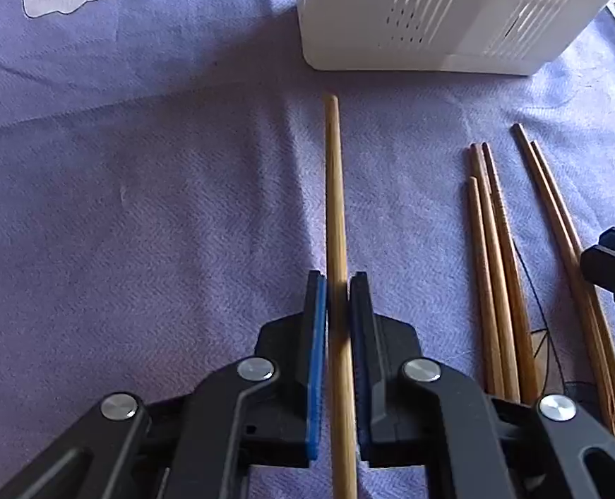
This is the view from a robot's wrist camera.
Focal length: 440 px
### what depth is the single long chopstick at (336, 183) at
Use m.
roughly 0.139 m

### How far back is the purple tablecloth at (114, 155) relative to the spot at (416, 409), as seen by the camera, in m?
roughly 0.085 m

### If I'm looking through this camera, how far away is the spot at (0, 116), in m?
roughly 0.160 m

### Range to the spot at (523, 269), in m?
roughly 0.170 m

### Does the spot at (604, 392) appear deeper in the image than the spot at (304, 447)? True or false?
true

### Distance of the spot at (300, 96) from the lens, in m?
roughly 0.178 m

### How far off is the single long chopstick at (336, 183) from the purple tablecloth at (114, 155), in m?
roughly 0.093 m

